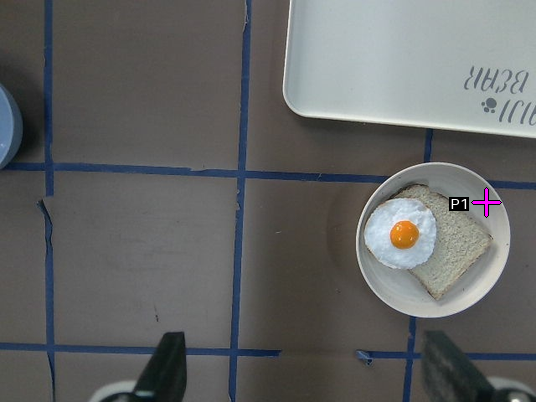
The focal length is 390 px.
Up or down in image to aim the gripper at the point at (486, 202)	up
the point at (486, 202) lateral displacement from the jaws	right by 0.26 meters
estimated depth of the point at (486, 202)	0.50 meters
